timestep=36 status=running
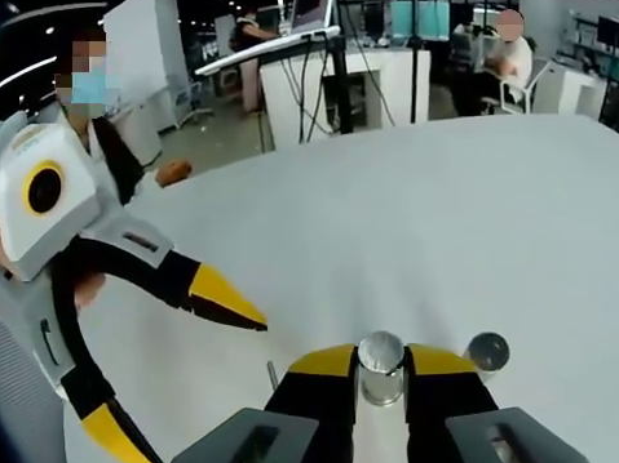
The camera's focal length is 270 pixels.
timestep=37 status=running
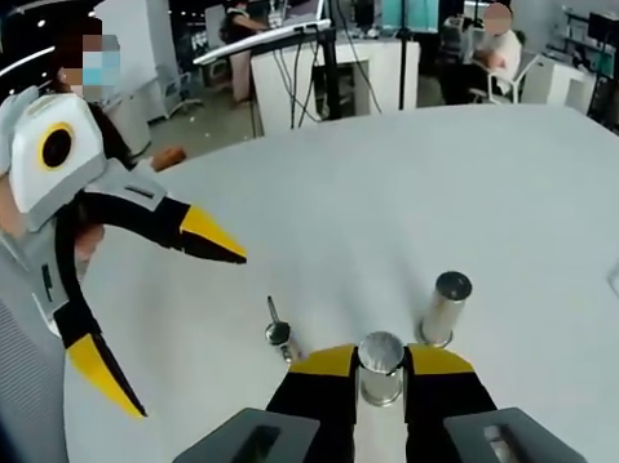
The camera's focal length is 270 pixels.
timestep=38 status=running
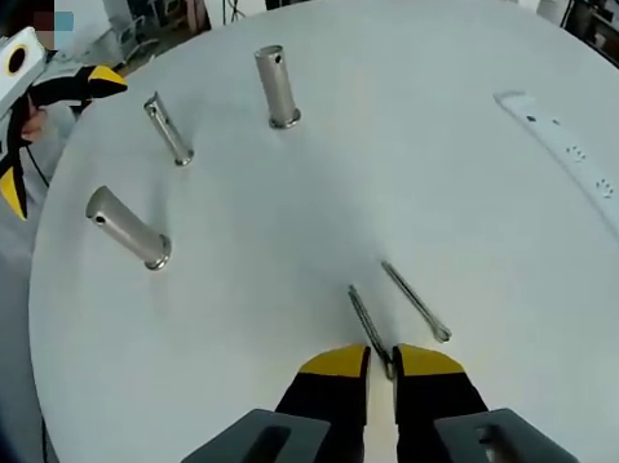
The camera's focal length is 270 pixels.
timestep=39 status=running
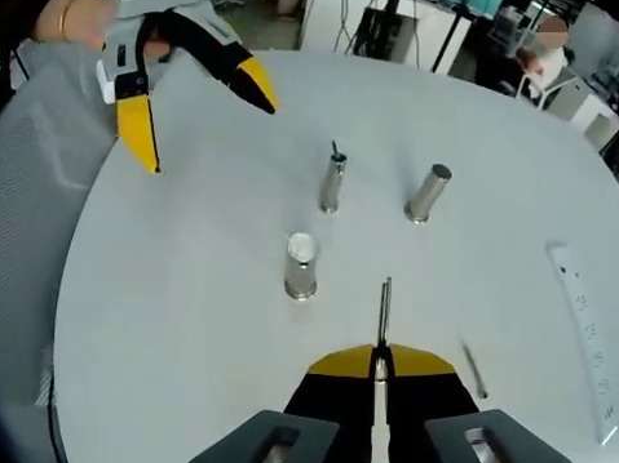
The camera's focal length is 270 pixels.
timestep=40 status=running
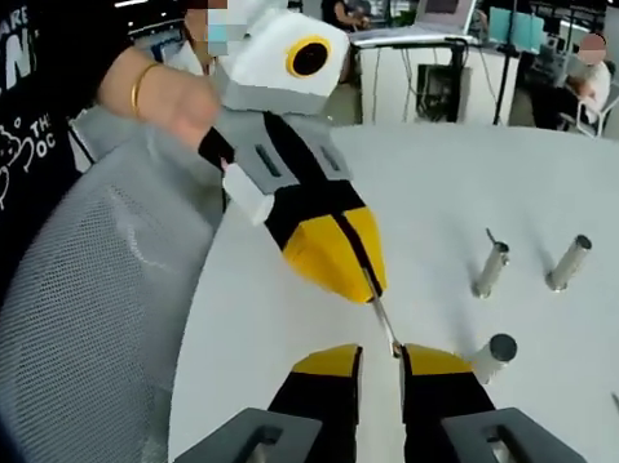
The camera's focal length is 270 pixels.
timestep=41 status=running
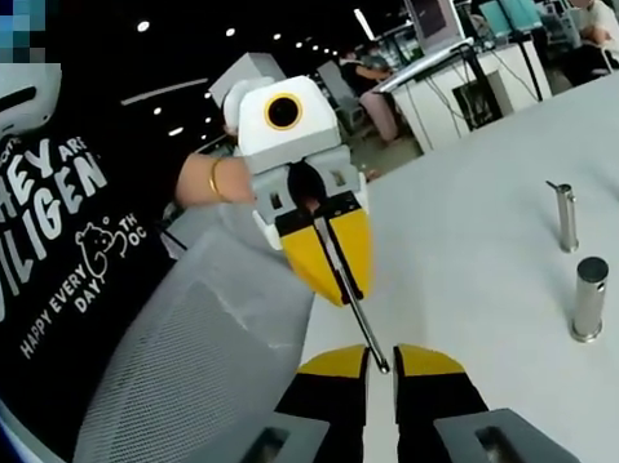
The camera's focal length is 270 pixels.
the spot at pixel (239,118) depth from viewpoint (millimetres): 187
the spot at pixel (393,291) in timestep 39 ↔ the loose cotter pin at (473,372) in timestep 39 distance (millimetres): 102
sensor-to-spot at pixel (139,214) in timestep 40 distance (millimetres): 268
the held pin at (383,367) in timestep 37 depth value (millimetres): 101
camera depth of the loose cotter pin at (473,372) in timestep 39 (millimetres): 179
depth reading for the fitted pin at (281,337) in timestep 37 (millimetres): 120
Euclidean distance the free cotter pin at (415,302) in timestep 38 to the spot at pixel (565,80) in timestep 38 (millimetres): 394
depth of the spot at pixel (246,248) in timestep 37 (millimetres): 257
